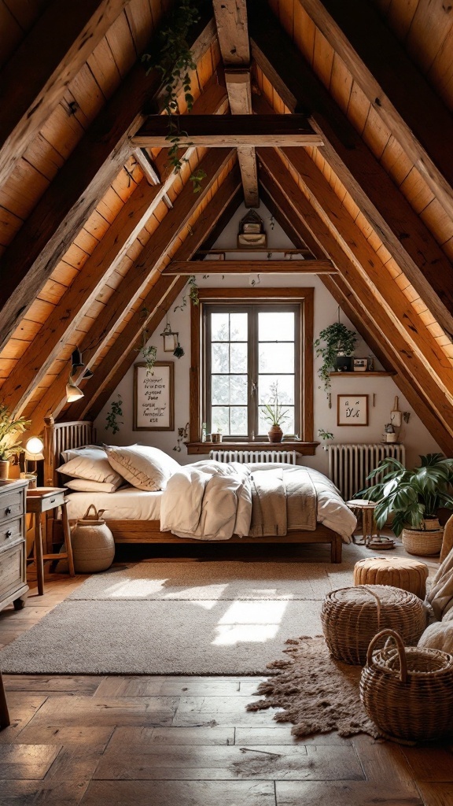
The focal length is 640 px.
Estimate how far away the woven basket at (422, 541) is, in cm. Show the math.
Endpoints: (401, 542), (442, 542)
True size ≈ 34.7 cm
Size in pixels = 442 - 401 = 41 px
Depth = focal length * true size / size in pixels = 640 * 34.7 / 41 = 541.7 cm
